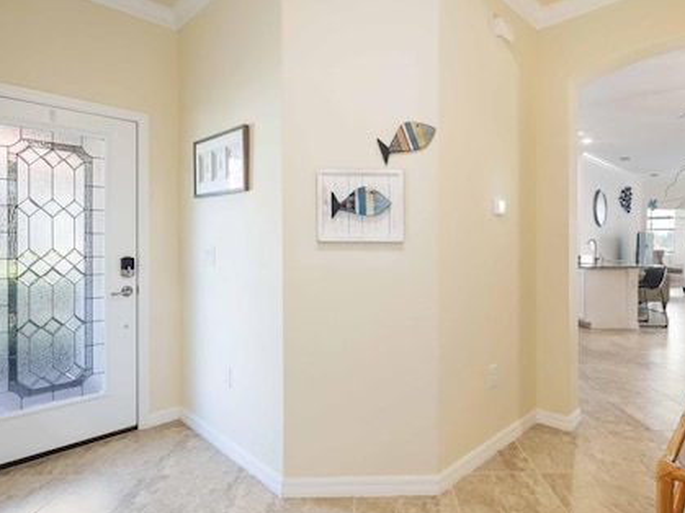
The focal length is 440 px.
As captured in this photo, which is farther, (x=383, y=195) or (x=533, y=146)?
(x=533, y=146)

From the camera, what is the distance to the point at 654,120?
5.03 m

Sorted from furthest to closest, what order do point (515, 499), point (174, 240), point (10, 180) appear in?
point (174, 240) → point (10, 180) → point (515, 499)

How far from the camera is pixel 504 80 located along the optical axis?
262 cm

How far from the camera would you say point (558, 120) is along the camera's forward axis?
2.82 m

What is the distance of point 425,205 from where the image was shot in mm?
2187

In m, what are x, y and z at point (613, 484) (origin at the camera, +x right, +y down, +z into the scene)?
(1.45, 1.21, 2.25)

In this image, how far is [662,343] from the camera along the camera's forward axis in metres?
5.17

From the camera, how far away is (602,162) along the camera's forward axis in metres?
8.17

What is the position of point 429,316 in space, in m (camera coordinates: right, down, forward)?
(0.45, 0.30, 2.21)

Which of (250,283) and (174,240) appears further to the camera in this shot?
(174,240)

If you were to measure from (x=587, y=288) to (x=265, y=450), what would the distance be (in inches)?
213

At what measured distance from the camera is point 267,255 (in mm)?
2359

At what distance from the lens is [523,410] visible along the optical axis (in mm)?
2910

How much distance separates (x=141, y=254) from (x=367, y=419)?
1.90 m

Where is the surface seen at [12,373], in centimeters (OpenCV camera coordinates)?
(-187, 66, 272)

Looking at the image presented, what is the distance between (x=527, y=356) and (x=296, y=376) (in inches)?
64.8

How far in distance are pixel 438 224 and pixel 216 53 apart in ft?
5.84

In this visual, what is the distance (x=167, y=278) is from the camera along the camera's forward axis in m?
3.21

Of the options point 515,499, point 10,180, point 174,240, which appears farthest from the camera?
point 174,240

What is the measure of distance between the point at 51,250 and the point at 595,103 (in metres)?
5.16

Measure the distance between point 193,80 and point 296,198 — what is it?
1.44 metres

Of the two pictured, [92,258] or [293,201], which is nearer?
[293,201]
